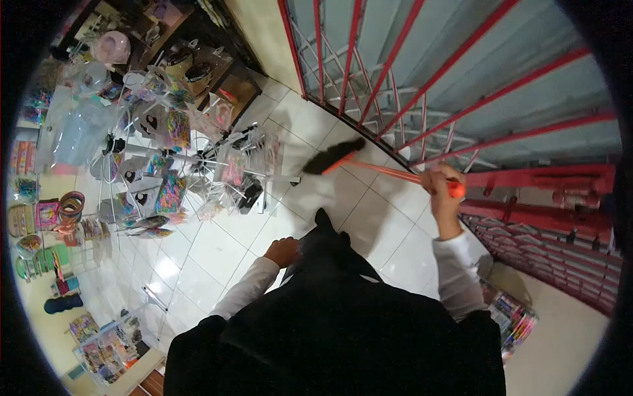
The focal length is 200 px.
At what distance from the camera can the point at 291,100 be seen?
3.927 ft

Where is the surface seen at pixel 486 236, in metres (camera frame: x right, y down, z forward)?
(1.230, 0.227, 1.087)

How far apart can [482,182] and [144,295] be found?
8.892 ft

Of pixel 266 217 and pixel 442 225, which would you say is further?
pixel 266 217

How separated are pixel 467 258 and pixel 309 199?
39.42 inches

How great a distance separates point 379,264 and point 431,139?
32.07 inches

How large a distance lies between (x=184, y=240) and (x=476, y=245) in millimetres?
2247

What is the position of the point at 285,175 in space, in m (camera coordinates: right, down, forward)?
(-0.198, -0.182, 1.227)

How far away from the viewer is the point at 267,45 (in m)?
0.75

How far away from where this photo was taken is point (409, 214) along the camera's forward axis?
4.002 ft

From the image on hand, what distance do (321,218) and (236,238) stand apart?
0.59 meters

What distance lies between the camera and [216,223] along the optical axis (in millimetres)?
1248

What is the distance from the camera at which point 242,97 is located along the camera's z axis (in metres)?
1.14

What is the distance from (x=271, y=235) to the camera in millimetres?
1258

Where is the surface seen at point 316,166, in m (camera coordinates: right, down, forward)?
(-0.009, -0.227, 1.195)

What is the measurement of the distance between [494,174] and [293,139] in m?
1.11

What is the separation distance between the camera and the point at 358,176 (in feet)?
3.92

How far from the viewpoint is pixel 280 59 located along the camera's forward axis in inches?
34.06

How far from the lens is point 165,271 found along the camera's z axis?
1.35 m
